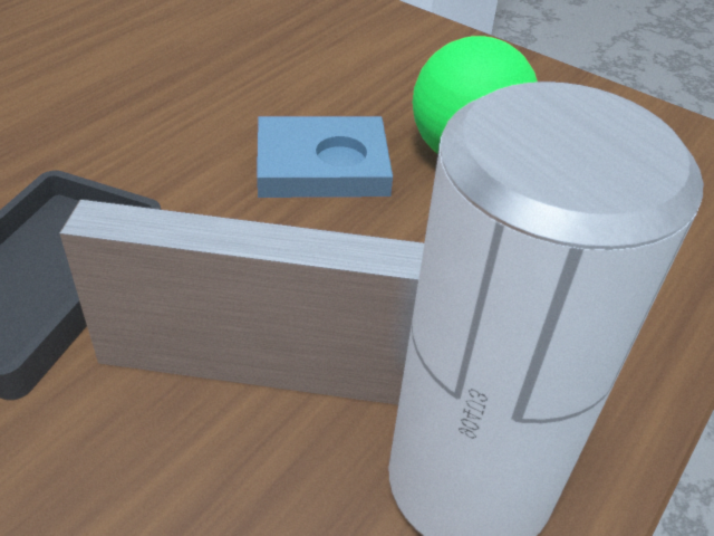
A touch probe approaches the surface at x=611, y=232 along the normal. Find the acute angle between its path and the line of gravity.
45 degrees.
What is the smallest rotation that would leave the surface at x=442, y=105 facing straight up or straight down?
70 degrees.
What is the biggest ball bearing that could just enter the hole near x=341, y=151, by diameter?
2.4 centimeters.
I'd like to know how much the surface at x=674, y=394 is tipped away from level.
0 degrees.
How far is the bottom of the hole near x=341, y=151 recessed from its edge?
0.6 centimeters.
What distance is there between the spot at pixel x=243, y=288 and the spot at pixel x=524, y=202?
11.7 centimeters.
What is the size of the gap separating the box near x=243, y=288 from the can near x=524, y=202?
0.4 centimeters.
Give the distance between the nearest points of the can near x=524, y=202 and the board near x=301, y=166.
12.0 centimeters.
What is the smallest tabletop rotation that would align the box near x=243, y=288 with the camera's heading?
86 degrees.
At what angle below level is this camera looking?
45 degrees.
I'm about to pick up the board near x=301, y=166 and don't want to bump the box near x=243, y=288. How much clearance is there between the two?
8.7 centimeters.
